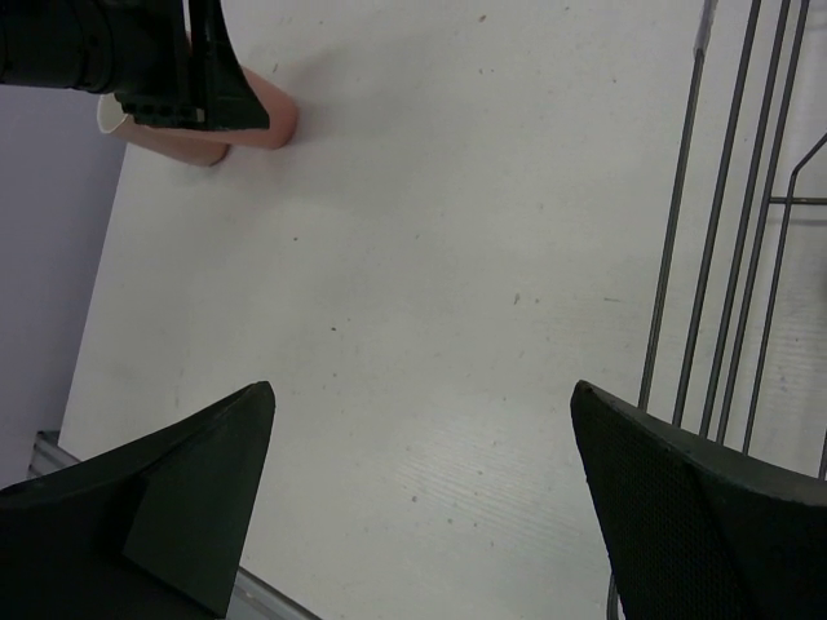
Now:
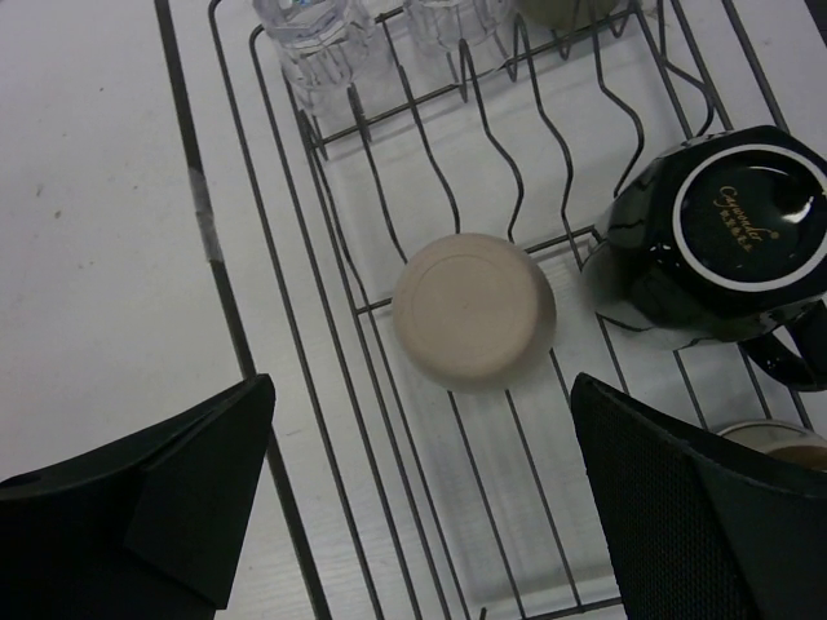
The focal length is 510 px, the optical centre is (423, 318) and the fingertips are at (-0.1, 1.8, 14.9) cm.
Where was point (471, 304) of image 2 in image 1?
out of view
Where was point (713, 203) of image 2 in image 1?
out of view
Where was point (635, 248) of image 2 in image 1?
out of view
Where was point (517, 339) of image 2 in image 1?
out of view
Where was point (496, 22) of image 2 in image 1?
out of view
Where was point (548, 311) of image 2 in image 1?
out of view
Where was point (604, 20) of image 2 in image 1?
out of view
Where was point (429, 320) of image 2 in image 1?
out of view
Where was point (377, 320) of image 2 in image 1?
[793, 222]
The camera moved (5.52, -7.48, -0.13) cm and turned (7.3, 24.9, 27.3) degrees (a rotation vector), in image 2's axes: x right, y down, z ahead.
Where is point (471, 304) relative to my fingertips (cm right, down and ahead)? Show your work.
In image 1: out of view, so can't triangulate
Estimated depth: about 17.8 cm
Right of the camera = (x - centre x) * depth / focal length = (471 - 423) * 17.8 / 510 = 1.7 cm
Down from the camera = (y - centre y) * depth / focal length = (304 - 318) * 17.8 / 510 = -0.5 cm
From the fingertips = (right, down, depth) - fingertips = (1.7, -0.5, 17.8) - (-0.1, 1.8, 14.9) = (1.8, -2.3, 2.9) cm
Between the fingers? no
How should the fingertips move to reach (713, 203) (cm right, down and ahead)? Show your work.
In image 1: out of view, so can't triangulate
Estimated depth: about 15.9 cm
Right of the camera: about 9.2 cm
Down from the camera: about -3.6 cm
From the fingertips = (right, down, depth) - fingertips = (9.2, -3.6, 15.9) - (-0.1, 1.8, 14.9) = (9.3, -5.4, 1.0) cm
Between the fingers? no
